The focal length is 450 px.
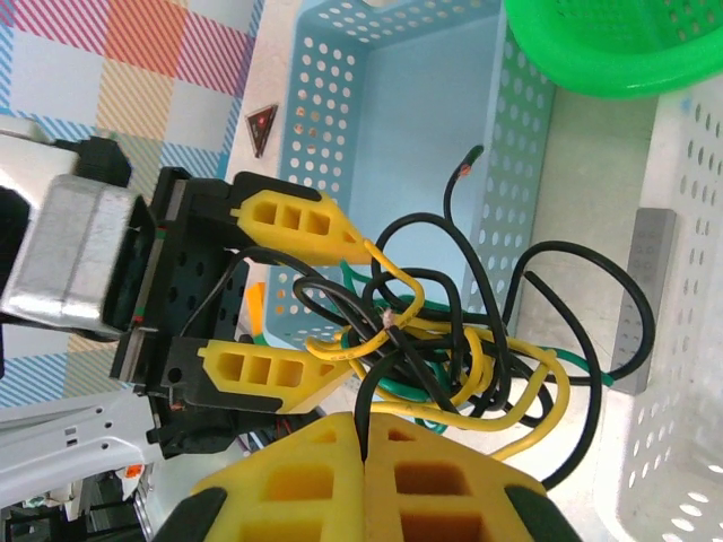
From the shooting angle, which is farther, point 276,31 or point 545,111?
point 276,31

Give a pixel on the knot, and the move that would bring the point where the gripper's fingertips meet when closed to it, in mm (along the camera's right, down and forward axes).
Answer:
(475, 350), offset (36, -11, 46)

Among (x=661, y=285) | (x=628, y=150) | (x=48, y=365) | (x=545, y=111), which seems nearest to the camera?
(x=661, y=285)

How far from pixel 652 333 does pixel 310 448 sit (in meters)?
0.175

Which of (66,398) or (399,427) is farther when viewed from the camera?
(66,398)

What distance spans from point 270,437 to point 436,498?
509 mm

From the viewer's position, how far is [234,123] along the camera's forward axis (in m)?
0.682

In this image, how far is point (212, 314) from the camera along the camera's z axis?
0.696 feet

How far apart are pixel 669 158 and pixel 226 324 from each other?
0.210m

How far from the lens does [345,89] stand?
41.5 cm

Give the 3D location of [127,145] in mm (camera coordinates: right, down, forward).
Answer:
(-313, -174, 603)

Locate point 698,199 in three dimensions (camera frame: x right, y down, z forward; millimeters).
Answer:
(157, -34, 201)

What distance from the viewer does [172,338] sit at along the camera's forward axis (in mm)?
182

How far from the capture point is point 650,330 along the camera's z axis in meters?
0.187

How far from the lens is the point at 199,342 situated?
17.8cm

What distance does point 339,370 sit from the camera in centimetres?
17.6

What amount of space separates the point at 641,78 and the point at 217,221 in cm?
18.3

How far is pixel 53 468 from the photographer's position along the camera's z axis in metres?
0.382
